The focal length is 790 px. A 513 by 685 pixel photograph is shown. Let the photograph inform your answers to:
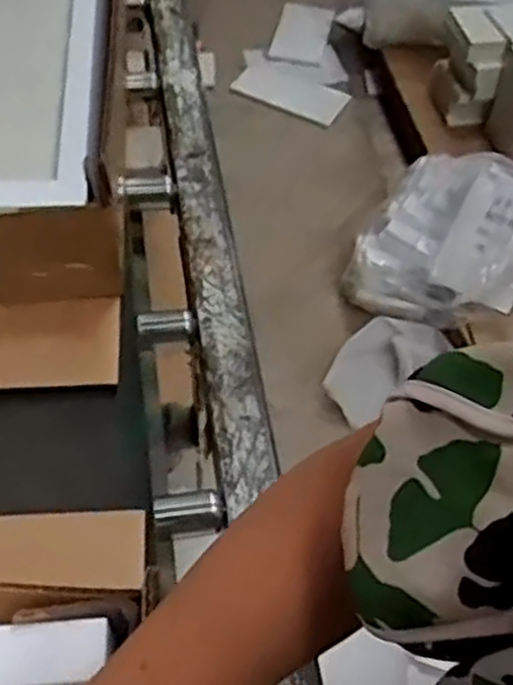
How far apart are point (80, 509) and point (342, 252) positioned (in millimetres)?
1419

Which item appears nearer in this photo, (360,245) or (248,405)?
(248,405)

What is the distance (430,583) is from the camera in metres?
0.281

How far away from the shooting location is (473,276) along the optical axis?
1.694 meters

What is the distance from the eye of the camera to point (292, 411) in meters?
1.663

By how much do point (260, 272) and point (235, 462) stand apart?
3.948 ft

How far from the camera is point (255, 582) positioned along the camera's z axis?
34.4 cm

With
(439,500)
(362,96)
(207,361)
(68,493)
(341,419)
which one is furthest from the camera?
(362,96)

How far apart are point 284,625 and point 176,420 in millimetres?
855

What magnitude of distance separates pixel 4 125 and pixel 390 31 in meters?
1.842

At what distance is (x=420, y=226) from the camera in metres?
1.757

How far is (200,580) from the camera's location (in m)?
0.353

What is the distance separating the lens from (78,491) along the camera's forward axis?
63.8 cm

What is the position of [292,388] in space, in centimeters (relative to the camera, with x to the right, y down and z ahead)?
(7.8, 10.0, 169.8)

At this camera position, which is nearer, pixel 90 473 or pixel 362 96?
pixel 90 473

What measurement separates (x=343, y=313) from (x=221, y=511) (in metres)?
1.249

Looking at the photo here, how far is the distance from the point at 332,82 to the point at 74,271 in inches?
75.88

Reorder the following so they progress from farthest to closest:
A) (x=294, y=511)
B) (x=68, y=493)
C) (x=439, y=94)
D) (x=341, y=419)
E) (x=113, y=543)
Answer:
(x=439, y=94)
(x=341, y=419)
(x=68, y=493)
(x=113, y=543)
(x=294, y=511)

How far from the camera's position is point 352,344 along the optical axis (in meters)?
1.647

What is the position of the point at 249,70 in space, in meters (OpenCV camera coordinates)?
(-0.017, -0.820, 2.443)

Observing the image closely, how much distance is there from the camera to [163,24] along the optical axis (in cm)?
110.3

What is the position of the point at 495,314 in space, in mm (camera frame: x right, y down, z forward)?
(504, -58, 1641)
